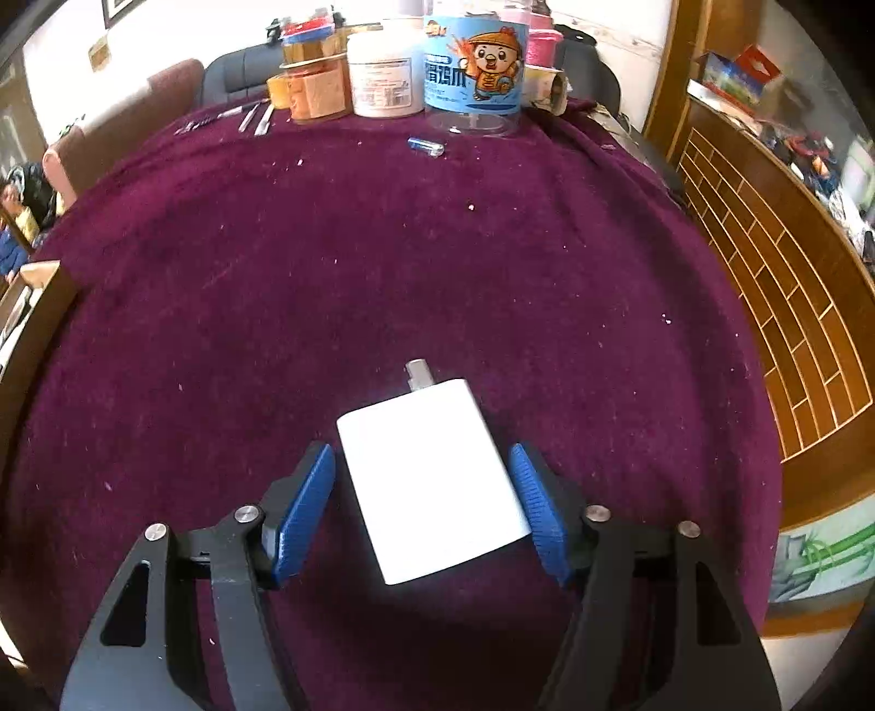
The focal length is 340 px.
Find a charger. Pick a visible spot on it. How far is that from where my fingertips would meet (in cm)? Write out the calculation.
Where the fingertips would meet: pixel (423, 451), depth ≈ 12.9 cm
Charger: pixel (431, 482), depth ≈ 9.5 cm
Forward = object depth - fingertip depth = 9.5 - 12.9 = -3.4 cm
Right of the fingertips ≈ 0.2 cm
Down from the fingertips ≈ 0.0 cm
Straight-line distance = sqrt(forward^2 + right^2 + down^2) = sqrt((-3.4)^2 + 0.2^2 + 0.0^2) = 3.4 cm
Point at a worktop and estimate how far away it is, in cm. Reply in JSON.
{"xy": [382, 274], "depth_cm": 16.9}
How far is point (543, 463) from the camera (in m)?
0.096
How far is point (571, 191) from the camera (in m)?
0.208
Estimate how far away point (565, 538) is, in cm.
6.7
